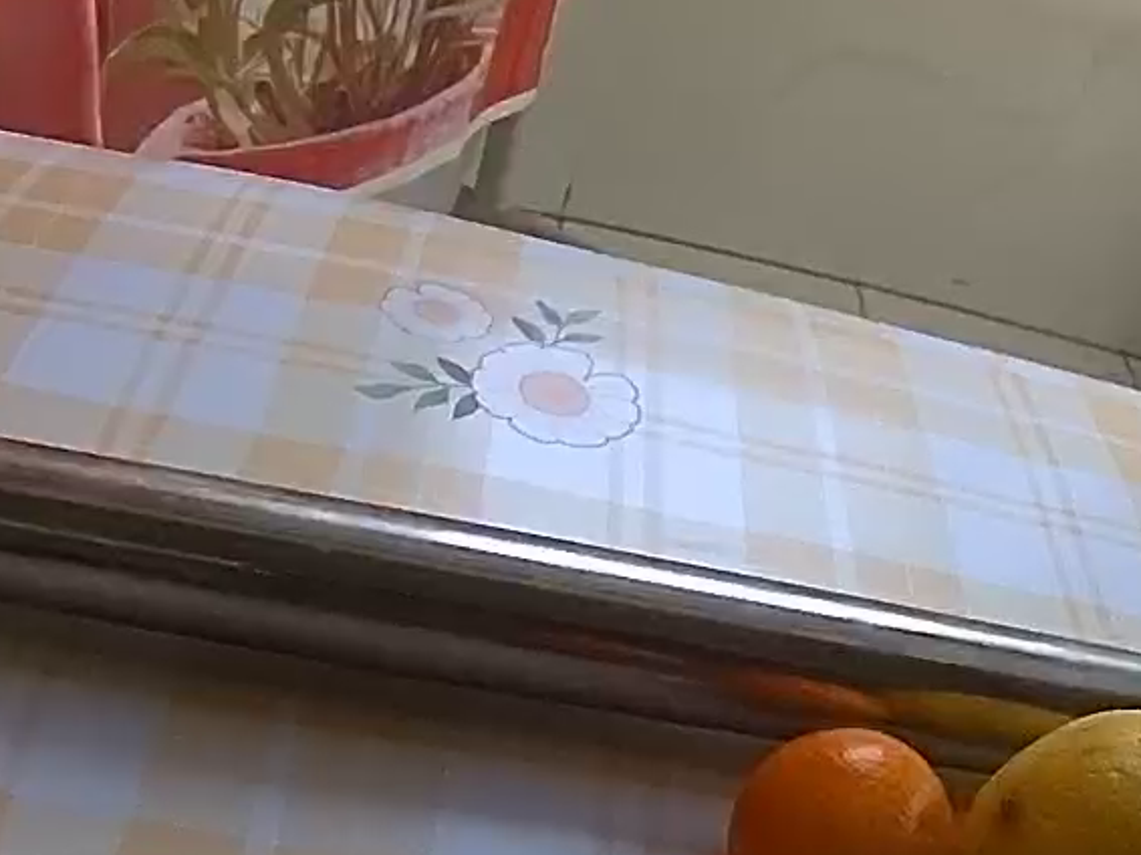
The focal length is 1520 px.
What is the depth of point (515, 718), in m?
0.26
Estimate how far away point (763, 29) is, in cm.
124.7
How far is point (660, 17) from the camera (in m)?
1.23
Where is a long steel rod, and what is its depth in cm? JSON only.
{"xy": [39, 527], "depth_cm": 23.1}
